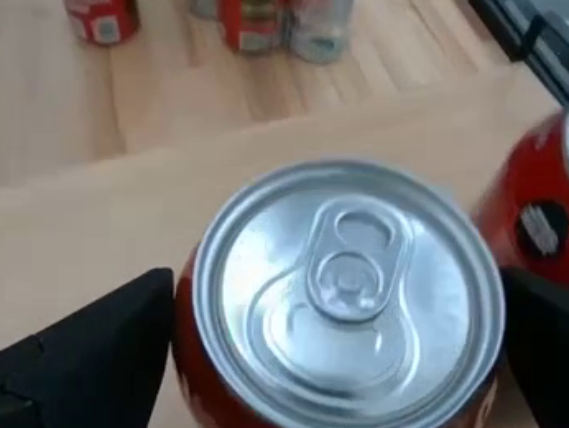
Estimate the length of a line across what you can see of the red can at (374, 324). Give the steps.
True span: about 5.7 cm
Endpoints: (176, 324), (504, 324)
Span in the image = 504 - 176 = 328 px
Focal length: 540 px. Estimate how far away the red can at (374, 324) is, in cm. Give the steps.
Distance from the camera = focal length * true span / span in the image = 540 * 5.7 / 328 = 9.4 cm
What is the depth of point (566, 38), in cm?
29.1
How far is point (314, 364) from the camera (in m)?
0.08
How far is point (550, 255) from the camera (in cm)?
11.6
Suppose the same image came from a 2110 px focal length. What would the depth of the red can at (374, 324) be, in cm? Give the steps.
Distance from the camera = focal length * true span / span in the image = 2110 * 5.7 / 328 = 36.7 cm
